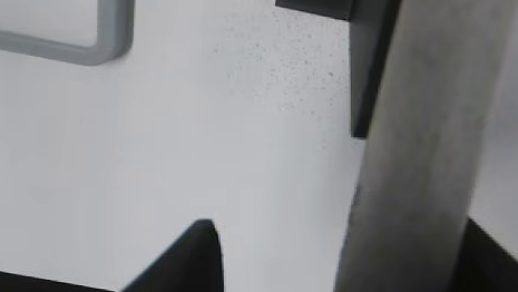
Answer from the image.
gripper has to go right for the board at (110, 13)?

No.

For alignment with the board at (110, 13), how much vertical motion in the tool frame does the gripper need? A rough figure will do. Use a full sentence.

For the arm to point straight at the board at (110, 13), its up/down shift in the gripper's own frame is 32 mm up.

The board at (110, 13) — how far ahead of the fingertips along the approach axis? A rough figure will do. Use a full sentence.

The approach-axis offset between the TCP and the board at (110, 13) is 122 mm.

